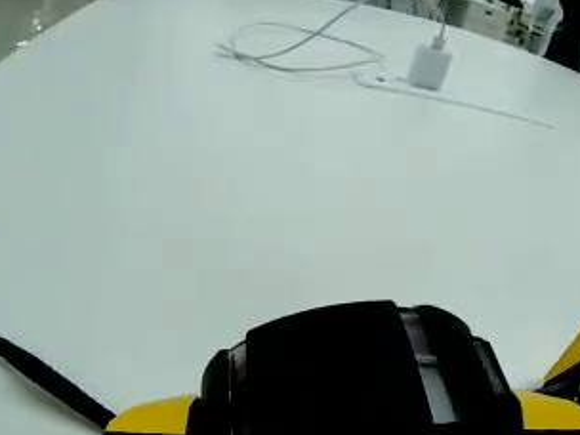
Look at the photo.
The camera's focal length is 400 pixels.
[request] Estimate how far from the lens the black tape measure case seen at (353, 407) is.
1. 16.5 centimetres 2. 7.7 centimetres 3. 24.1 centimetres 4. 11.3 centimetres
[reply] 2.
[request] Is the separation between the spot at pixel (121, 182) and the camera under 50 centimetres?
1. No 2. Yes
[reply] 2.
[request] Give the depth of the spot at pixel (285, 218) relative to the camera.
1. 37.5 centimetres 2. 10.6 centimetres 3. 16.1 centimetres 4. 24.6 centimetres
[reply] 4.
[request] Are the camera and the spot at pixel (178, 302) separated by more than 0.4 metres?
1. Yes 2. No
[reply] 2.
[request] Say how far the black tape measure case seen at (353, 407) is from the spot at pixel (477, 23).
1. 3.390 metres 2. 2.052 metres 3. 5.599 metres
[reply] 1.
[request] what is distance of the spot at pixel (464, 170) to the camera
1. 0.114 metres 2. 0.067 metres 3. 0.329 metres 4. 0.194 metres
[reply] 3.
